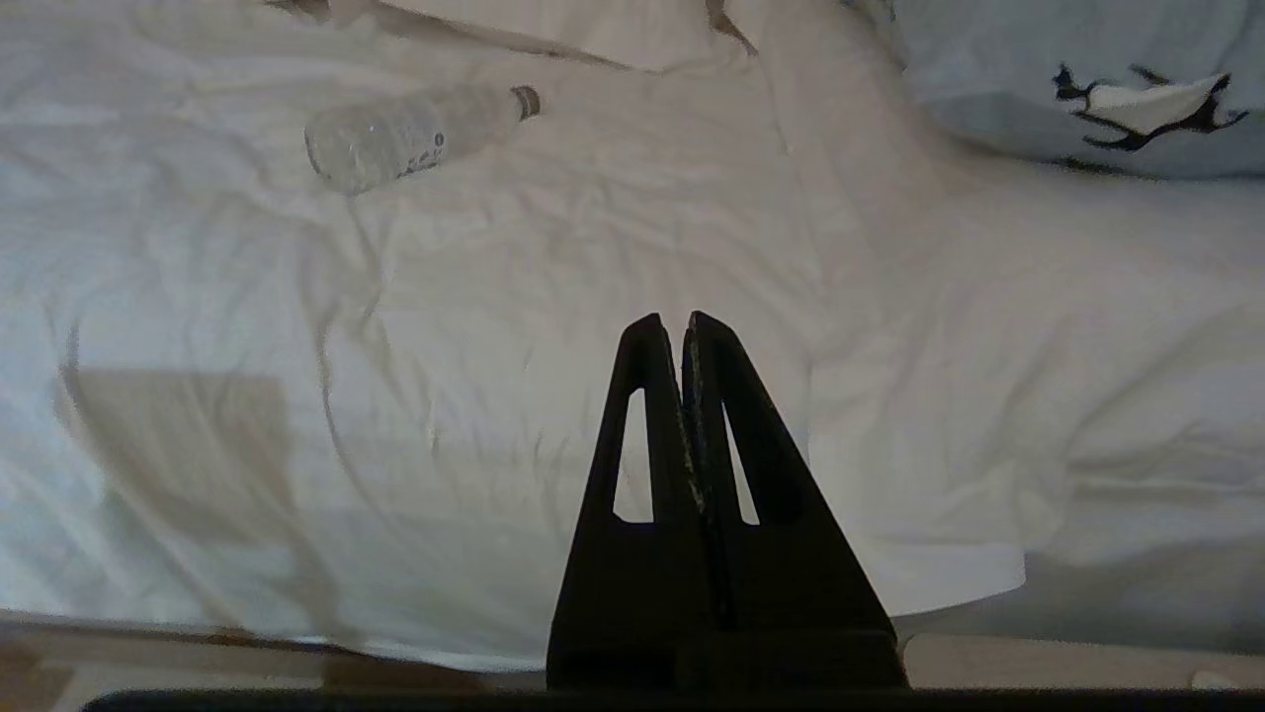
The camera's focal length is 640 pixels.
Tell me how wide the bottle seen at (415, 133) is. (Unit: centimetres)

7 cm.

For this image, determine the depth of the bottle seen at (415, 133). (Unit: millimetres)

520 mm.

